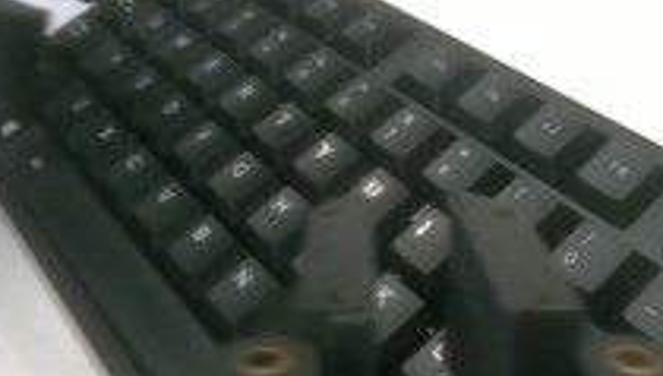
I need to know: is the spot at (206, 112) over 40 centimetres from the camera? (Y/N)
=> N.
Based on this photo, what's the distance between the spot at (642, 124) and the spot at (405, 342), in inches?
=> Around 3.8 inches.
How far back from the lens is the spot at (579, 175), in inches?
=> Around 6.1 inches.
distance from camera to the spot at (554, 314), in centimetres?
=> Around 6.8 centimetres.
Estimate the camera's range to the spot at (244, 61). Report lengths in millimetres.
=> Around 215 millimetres.
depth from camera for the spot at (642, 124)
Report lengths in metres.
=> Around 0.187 metres.
